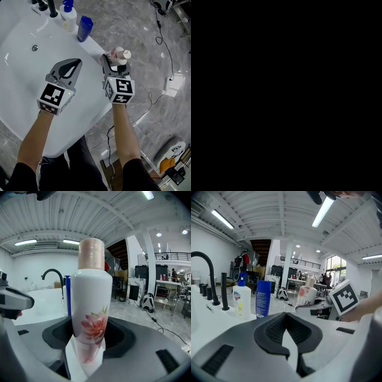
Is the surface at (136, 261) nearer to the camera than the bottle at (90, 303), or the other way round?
bottle at (90, 303)
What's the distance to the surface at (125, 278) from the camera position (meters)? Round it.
2.3
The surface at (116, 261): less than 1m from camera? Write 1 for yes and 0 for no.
0
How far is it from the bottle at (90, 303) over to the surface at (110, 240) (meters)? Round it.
3.4
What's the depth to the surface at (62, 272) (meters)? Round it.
3.0
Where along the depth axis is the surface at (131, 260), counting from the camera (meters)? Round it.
2.2
